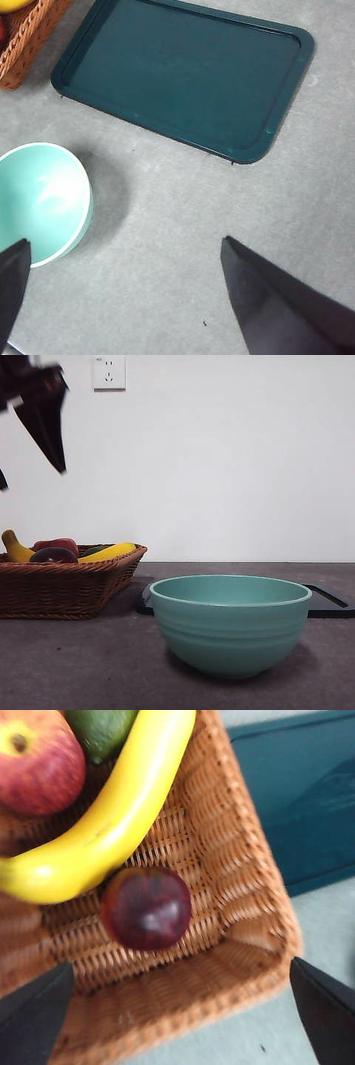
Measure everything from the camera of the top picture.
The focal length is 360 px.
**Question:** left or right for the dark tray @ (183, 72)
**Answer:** Right

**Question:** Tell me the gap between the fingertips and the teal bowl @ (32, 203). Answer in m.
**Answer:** 0.285 m

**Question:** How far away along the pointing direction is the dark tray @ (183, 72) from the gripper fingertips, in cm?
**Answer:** 30.7 cm

